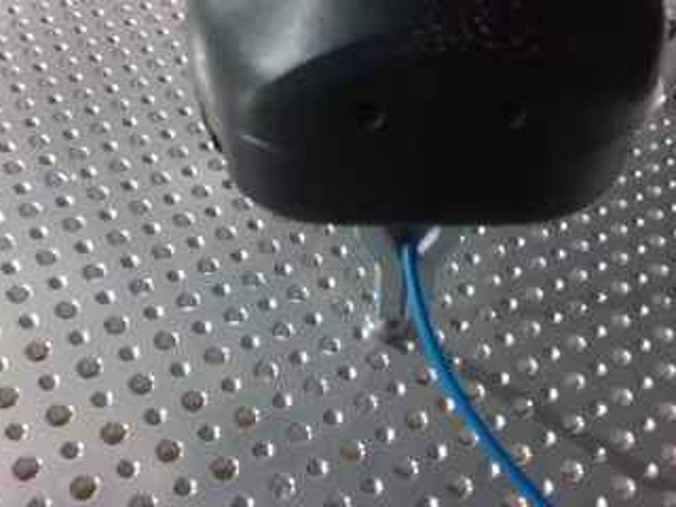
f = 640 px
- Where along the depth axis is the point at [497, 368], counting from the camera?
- 26.1 centimetres from the camera.
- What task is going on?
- No clear task can be made out from this photo.
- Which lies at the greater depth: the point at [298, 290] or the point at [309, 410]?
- the point at [298, 290]
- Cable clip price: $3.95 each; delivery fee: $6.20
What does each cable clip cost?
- Each cable clip costs $3.95.
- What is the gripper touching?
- It isn't clear that the gripper is holding anything, but a blue cable and a grey metallic-looking part can be seen below the black housing.
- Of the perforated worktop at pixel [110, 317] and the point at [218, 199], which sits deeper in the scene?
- I think the point at [218, 199].
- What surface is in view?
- It is a shiny, silver-grey metal surface covered in small round holes.
